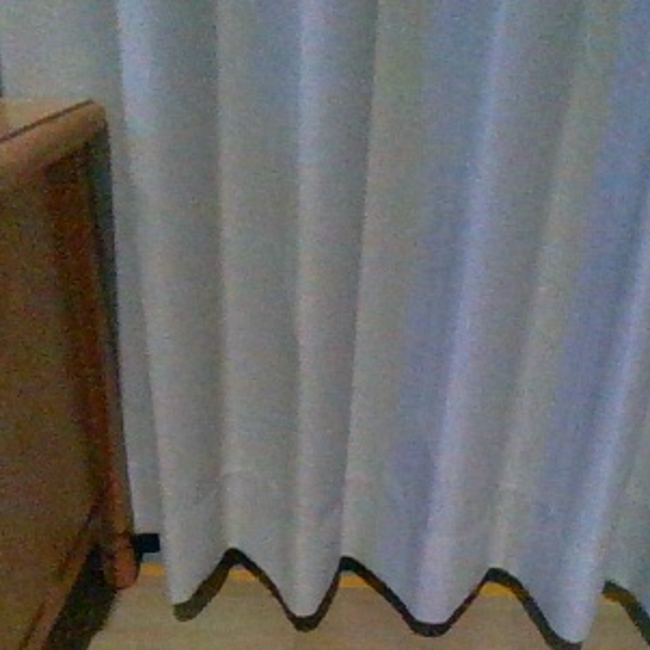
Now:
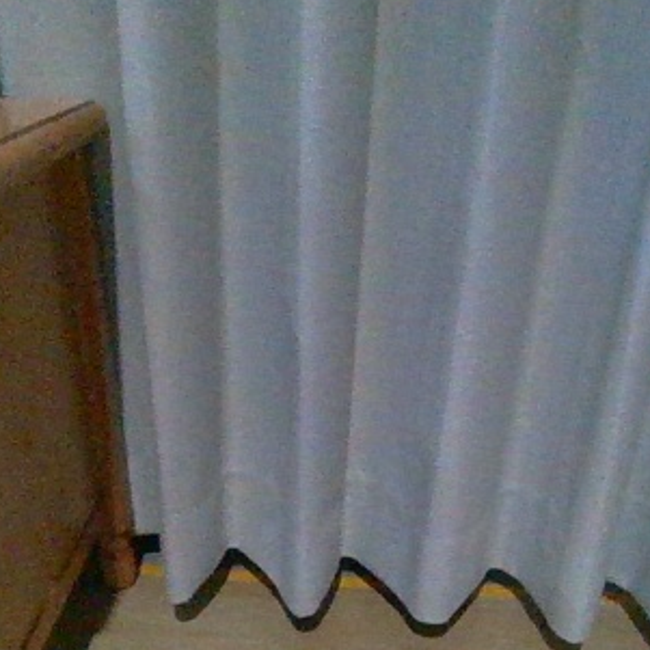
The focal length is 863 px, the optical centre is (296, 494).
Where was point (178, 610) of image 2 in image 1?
[177, 609]
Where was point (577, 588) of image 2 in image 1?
[577, 588]
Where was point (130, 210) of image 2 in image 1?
[130, 209]
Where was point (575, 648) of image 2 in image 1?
[575, 648]
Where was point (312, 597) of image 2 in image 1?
[311, 596]
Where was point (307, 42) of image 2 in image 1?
[307, 40]
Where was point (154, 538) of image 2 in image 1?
[153, 538]
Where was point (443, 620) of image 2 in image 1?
[443, 620]
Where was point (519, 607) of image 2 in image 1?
[519, 607]
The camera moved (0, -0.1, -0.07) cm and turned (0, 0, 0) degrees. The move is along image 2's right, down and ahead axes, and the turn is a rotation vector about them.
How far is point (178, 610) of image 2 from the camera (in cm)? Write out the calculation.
Same point in image 1: (177, 609)
Lens distortion: small
Corrected for the turn = (177, 609) rotated by (0, 0, 0) degrees = (177, 609)
Disparity in x = 177 − 178 = -1 px, too small to triangulate
Estimated depth ≈ 96.2 cm
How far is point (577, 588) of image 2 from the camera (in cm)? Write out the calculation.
Same point in image 1: (577, 588)
Lens distortion: small
Corrected for the turn = (577, 588) rotated by (0, 0, 0) degrees = (577, 588)
Disparity in x = 577 − 577 = 0 px, too small to triangulate
Estimated depth ≈ 85.5 cm
